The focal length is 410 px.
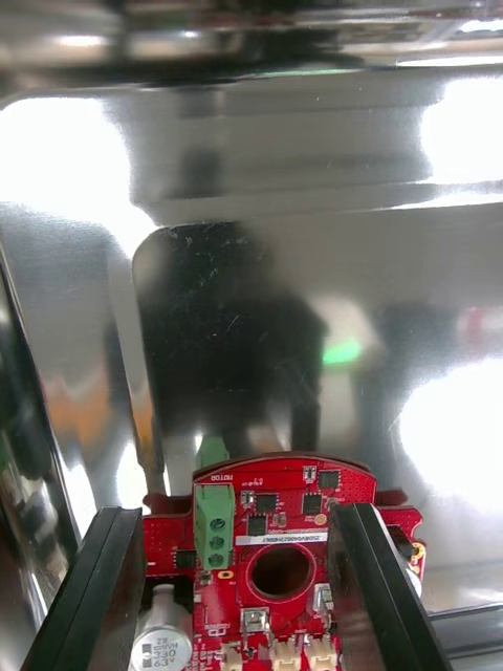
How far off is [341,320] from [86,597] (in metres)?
0.081

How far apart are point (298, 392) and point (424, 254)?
0.159ft

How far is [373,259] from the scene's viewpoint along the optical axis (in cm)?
10.3

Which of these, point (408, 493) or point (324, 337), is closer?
point (324, 337)

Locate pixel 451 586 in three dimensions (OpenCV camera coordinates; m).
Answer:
(0.075, 0.094, 0.146)

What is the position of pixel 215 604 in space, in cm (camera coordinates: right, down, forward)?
(-0.8, 8.2, 12.0)

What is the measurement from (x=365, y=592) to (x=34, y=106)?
0.115 metres

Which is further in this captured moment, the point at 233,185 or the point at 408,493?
the point at 408,493

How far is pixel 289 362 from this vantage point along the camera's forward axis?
10.9 centimetres

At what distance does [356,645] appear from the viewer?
0.249 feet

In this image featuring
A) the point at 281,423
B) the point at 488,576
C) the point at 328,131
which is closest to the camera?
the point at 328,131

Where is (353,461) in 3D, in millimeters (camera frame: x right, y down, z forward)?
(33, 41, 122)

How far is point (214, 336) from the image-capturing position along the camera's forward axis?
4.13 inches

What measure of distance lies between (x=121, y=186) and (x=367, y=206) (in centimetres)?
5.7

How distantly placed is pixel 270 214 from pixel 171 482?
0.079m

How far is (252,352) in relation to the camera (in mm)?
107

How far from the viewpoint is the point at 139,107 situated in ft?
0.283

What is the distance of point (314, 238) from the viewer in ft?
0.326

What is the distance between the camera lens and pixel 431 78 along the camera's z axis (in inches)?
3.54

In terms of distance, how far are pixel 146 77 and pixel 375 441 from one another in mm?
110

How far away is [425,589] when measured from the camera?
0.476 feet

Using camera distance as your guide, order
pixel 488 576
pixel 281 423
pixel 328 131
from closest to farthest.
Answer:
pixel 328 131 → pixel 281 423 → pixel 488 576

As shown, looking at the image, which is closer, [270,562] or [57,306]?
[57,306]
